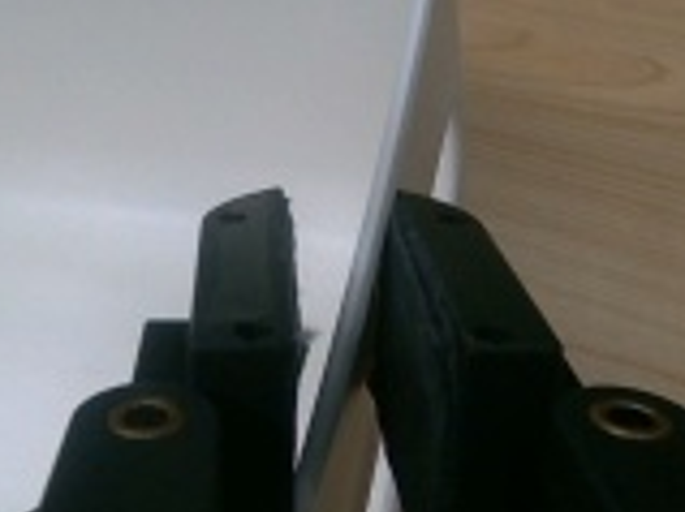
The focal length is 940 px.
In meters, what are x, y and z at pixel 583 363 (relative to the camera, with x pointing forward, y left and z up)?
(0.246, -0.060, -0.027)

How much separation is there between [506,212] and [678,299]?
5.1 cm

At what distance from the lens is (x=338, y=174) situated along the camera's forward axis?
24.7 centimetres

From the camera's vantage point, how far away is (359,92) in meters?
0.23

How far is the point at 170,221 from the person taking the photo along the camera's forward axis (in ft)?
0.87

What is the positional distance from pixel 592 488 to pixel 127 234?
21.5 cm

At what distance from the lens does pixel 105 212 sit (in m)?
0.27

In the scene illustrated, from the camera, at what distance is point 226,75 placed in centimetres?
23.7

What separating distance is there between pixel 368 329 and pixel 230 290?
17mm

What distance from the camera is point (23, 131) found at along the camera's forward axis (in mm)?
265

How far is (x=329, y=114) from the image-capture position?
23.6 cm

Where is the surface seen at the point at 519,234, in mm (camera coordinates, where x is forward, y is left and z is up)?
(269, -49, 6)

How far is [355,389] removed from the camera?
0.10m

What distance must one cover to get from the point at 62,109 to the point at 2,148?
2.8cm

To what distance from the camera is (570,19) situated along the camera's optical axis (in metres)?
0.31

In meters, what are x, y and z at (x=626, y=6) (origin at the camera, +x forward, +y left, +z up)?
(0.308, -0.090, 0.080)

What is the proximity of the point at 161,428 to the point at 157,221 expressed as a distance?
0.20 m

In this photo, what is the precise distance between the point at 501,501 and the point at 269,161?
0.593 ft
